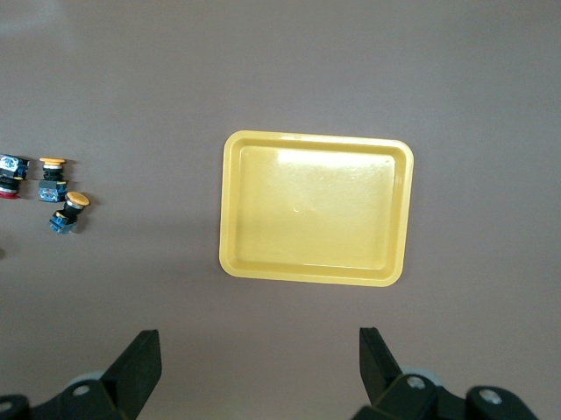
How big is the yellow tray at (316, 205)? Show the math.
True size: about 33.2 cm
Edges: (222, 202), (408, 214)
Size in the image = sqrt((408 - 222)^2 + (214 - 202)^2) = 186 px
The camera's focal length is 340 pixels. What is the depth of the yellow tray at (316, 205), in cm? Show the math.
Depth = focal length * true size / size in the image = 340 * 33.2 / 186 = 60.7 cm
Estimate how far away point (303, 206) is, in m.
0.631
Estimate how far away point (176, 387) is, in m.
0.676
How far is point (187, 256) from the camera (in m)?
0.647
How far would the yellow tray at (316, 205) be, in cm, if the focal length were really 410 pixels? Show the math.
Depth = focal length * true size / size in the image = 410 * 33.2 / 186 = 73.2 cm
